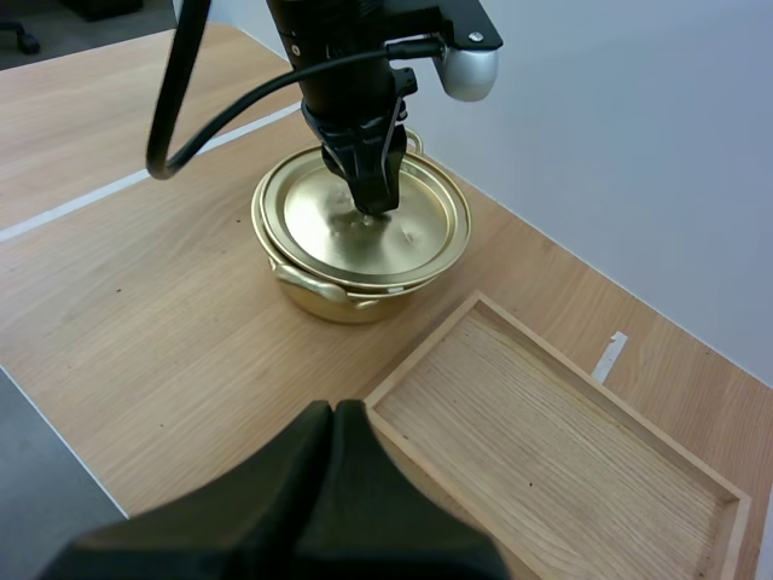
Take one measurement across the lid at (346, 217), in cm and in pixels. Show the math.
Real size: about 16.6 cm
Endpoints: (261, 212), (468, 226)
Size in the image = sqrt((468 - 261)^2 + (226 - 212)^2) = 207 px
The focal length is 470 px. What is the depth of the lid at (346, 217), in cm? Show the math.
Distance = focal length * real size / size in the image = 470 * 16.6 / 207 = 37.7 cm
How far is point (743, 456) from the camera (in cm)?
39.7
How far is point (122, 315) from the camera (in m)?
0.362
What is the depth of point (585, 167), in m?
0.449
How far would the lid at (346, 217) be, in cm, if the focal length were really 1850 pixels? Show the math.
Distance = focal length * real size / size in the image = 1850 * 16.6 / 207 = 148.4 cm
